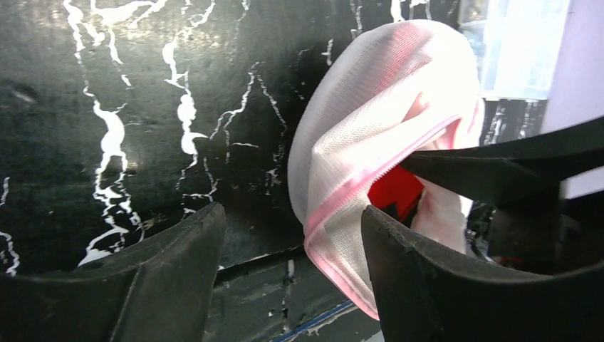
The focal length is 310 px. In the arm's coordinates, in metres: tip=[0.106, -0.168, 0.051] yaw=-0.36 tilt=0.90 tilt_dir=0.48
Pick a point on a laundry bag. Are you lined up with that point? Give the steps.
Laundry bag: at (395, 105)
Spot straight below the gripper: (291, 210)
Error right in the picture: about 0.030 m
Error up in the picture: about 0.051 m
Picture right, in the arm's axes = (cos(yaw), sin(yaw)) = (cos(-0.36), sin(-0.36)) = (0.936, -0.352)
Picture up, in the arm's axes = (-sin(yaw), cos(yaw)) = (0.352, 0.936)
Move = error right * picture right + error up * picture up = 0.030 * (0.936, -0.352) + 0.051 * (0.352, 0.936) = (0.046, 0.037) m
Target = tip + move = (0.106, -0.168) + (0.046, 0.037) = (0.152, -0.131) m
Distance to move = sqrt(0.046^2 + 0.037^2) = 0.059 m
Lined up (within 0.02 m)? 0.059 >= 0.02, so no
